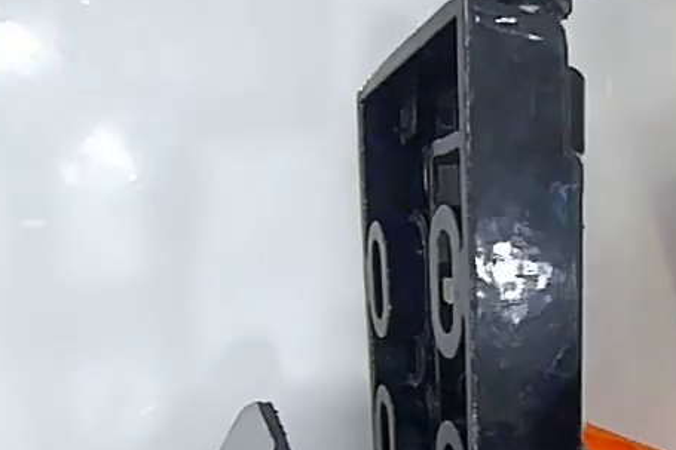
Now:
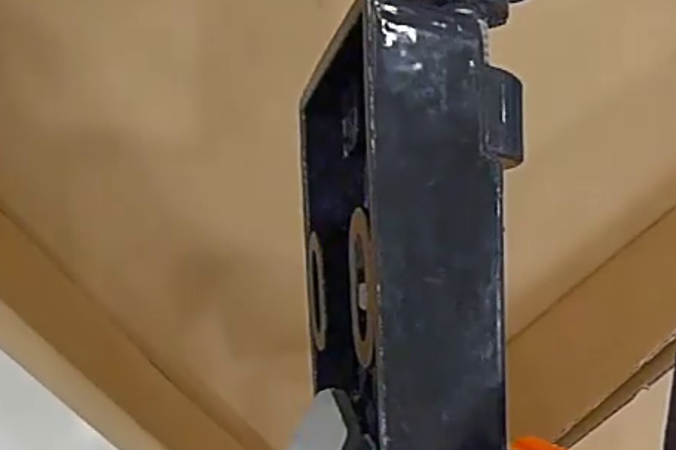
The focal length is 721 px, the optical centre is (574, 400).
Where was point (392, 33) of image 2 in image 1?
moved
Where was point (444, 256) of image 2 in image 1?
moved
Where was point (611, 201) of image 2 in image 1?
out of view
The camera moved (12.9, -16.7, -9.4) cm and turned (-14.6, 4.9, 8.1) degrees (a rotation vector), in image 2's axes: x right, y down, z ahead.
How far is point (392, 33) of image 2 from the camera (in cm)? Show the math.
Same point in image 1: it moved, so can't triangulate
Depth by eye ≈ 9.2 cm
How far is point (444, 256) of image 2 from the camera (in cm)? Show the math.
Same point in image 1: it moved, so can't triangulate
Depth by eye ≈ 9.8 cm
